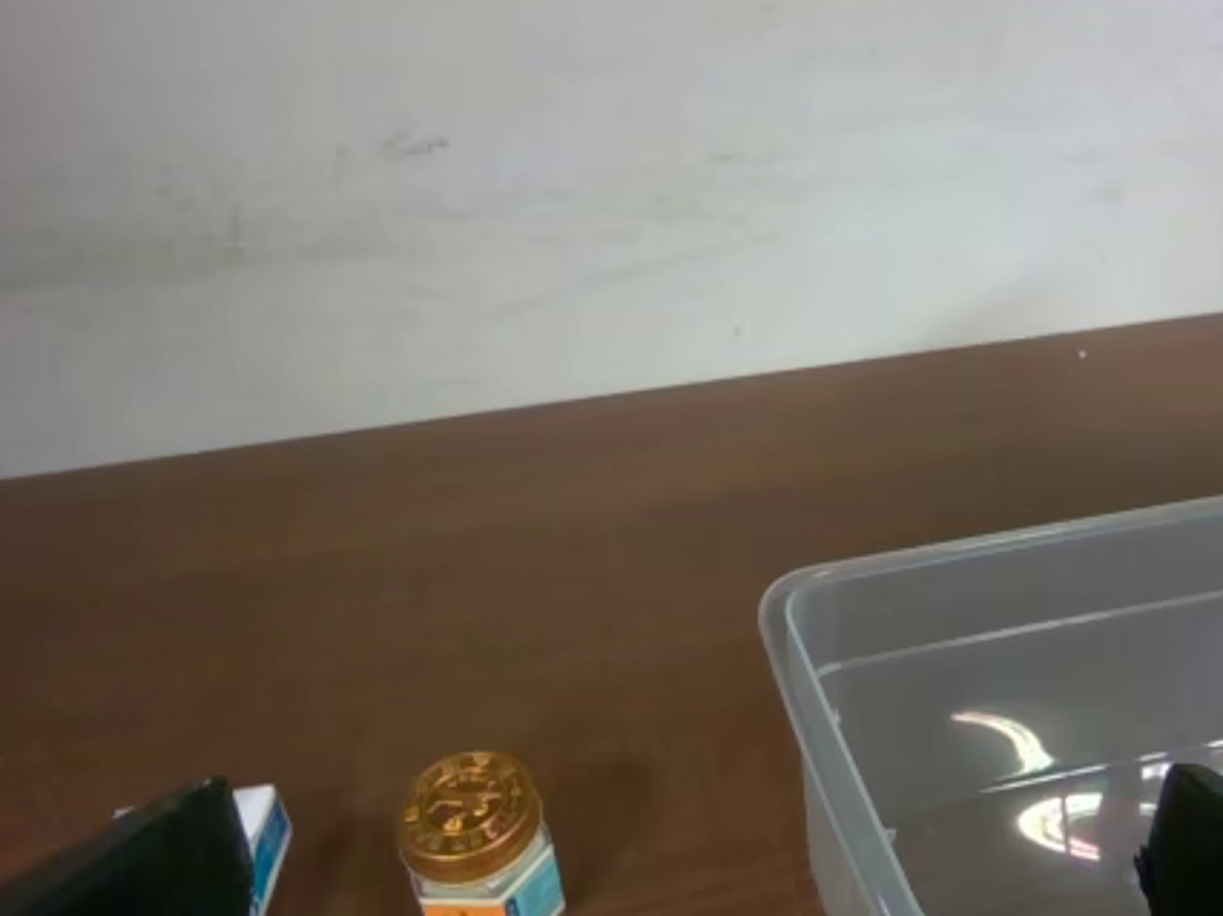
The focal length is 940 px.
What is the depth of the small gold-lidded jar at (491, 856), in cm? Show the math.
Physical size ≈ 3.7 cm
Edges: (412, 876), (549, 843)
Size in the image = √((549 - 412)² + (876 - 843)²) = 141 px
Distance = focal length · physical size / size in the image = 940 · 3.7 / 141 = 24.7 cm
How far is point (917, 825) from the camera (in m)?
0.30
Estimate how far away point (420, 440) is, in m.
0.59
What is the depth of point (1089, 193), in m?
0.63
